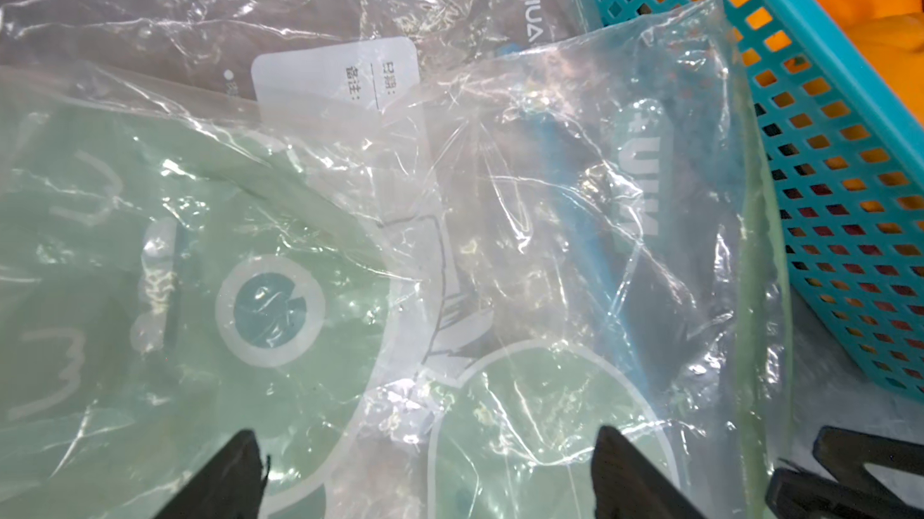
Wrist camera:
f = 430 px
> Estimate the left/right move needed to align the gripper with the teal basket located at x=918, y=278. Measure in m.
0.200 m right.
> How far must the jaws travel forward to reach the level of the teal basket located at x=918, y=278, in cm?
8.1 cm.
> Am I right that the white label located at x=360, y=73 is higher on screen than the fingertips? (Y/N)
Y.
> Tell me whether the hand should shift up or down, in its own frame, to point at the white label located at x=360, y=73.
Up.
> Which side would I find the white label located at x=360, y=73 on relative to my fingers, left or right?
Left.
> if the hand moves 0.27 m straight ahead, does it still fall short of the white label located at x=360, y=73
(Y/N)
N.
